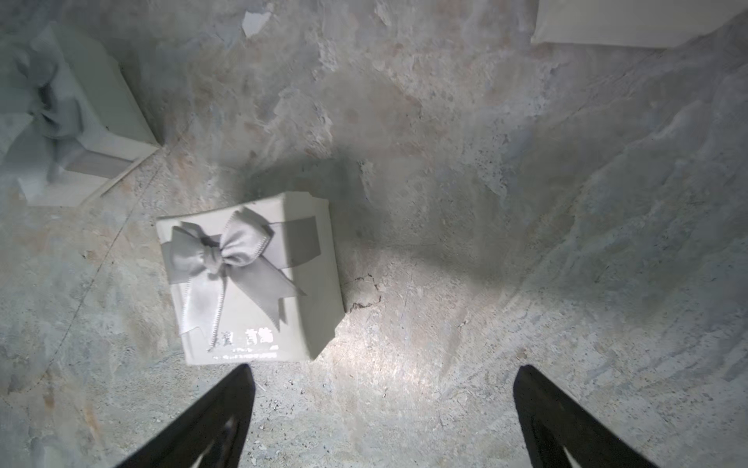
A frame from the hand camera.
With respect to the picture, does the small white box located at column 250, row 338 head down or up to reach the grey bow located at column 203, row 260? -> up
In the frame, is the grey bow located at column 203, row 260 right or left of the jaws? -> left
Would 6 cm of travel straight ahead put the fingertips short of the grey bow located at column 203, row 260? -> nope
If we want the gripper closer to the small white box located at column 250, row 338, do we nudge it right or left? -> left
